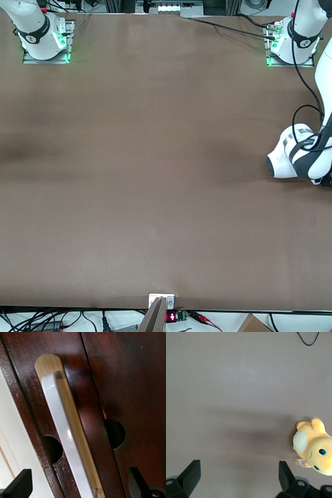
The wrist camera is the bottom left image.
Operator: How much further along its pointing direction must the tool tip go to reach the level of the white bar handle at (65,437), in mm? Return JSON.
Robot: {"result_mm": 10}
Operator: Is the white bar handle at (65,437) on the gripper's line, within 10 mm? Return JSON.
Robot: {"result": false}
